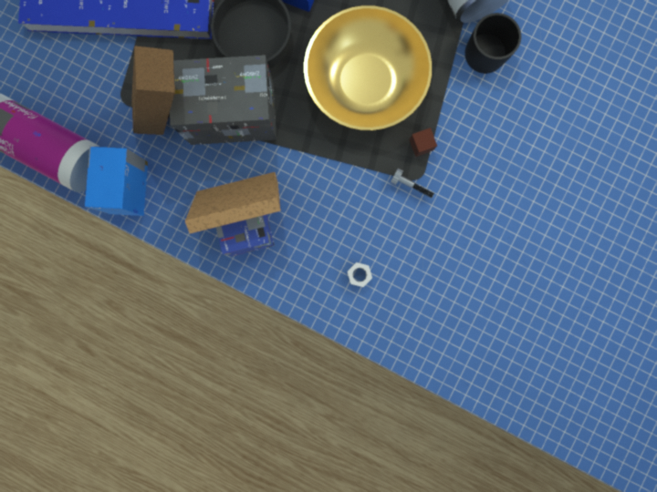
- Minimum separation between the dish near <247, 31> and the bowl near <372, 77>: 2.9cm
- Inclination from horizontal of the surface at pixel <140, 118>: 90 degrees
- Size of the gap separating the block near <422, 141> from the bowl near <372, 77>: 2.2cm
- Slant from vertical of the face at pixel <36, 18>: 90 degrees
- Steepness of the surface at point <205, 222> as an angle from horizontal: 28 degrees
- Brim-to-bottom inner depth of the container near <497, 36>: 4.1cm
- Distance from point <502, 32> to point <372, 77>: 16.2cm
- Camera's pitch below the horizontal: 87 degrees
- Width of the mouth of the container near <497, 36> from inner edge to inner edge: 4.9cm
